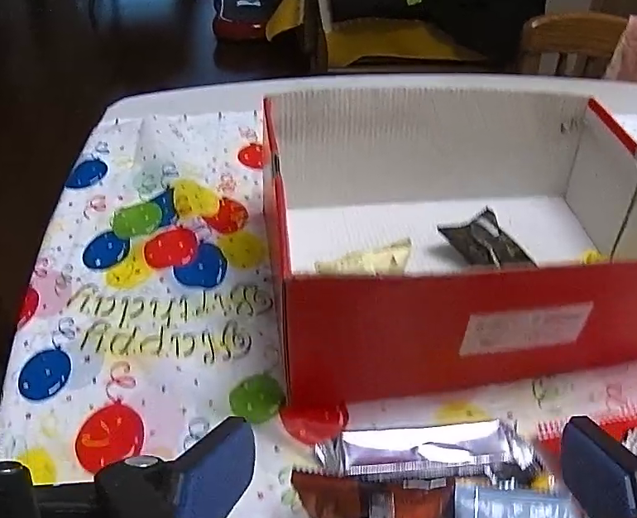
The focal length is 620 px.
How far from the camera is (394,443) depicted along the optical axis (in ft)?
1.087

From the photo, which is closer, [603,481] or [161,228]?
[603,481]

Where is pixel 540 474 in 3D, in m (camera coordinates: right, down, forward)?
(0.123, 0.122, 0.318)

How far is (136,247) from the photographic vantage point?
0.482 meters

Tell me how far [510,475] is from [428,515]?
0.070m

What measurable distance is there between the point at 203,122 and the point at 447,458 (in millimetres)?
451

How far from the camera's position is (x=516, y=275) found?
311mm

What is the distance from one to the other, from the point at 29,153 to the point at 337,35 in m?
1.154

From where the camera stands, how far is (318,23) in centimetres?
207.1

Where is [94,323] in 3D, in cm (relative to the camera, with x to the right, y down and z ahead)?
(-16.1, 4.4, 42.2)

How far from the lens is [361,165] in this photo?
50.7 centimetres

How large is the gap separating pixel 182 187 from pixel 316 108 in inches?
5.57

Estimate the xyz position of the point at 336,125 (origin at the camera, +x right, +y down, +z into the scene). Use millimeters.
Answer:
(13, -105, 483)

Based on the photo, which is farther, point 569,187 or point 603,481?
point 569,187

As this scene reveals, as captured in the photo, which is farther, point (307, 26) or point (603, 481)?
point (307, 26)

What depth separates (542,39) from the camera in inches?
36.95

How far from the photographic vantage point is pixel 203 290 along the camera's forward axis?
0.444 metres

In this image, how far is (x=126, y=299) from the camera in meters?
0.439

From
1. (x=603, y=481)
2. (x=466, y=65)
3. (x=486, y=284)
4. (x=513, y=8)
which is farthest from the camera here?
(x=466, y=65)

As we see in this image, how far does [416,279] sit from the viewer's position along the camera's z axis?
1.001ft

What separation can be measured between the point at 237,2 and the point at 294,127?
8.606 feet

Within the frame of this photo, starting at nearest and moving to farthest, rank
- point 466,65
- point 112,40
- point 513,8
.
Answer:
point 513,8 < point 466,65 < point 112,40

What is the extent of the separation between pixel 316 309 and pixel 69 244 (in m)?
0.274
